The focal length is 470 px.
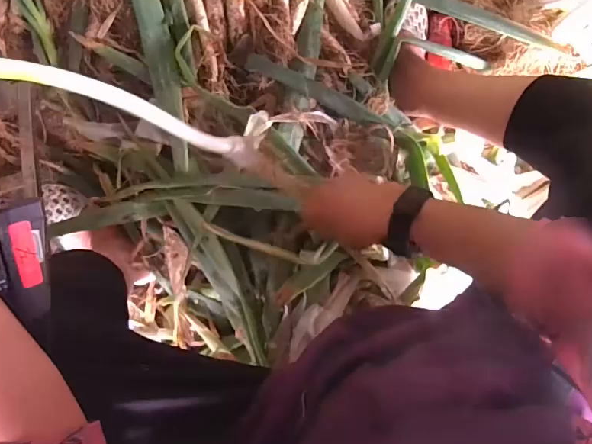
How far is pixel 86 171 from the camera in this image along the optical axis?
0.694 metres

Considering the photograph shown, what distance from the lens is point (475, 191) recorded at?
671 mm

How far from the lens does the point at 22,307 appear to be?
23.6 cm

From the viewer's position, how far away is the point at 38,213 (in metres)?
0.242

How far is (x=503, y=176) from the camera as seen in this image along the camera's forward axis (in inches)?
27.89

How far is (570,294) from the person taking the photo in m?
0.299

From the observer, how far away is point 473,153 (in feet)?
2.279

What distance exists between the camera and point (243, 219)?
65.7 centimetres

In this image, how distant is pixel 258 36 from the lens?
1.996 ft
